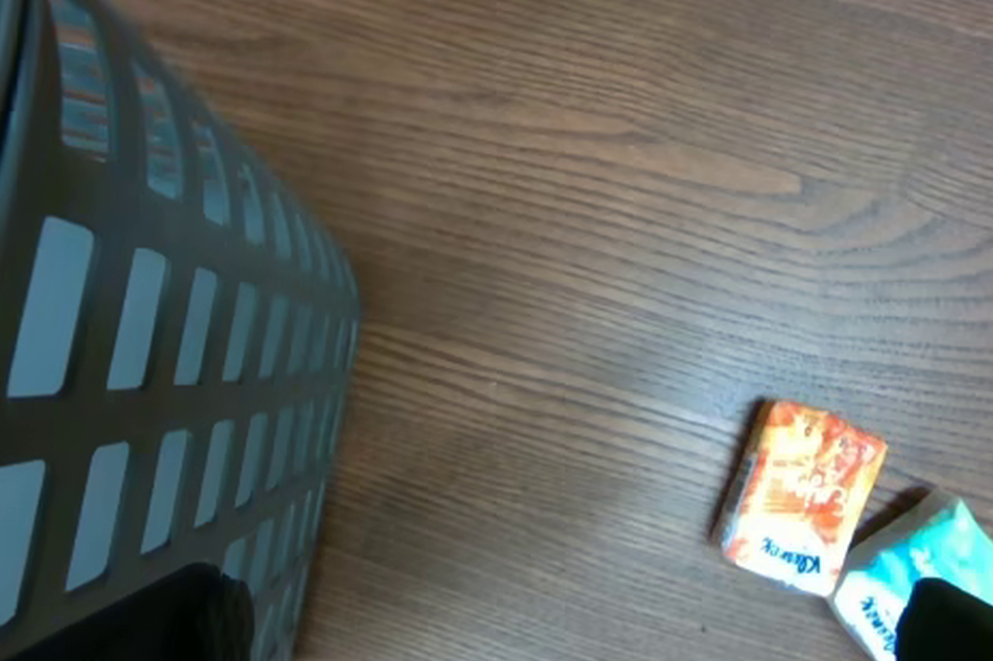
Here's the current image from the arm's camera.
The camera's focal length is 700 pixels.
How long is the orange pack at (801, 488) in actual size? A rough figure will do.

76mm

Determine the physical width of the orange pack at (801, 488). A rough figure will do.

54mm

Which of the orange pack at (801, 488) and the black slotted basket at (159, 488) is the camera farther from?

the orange pack

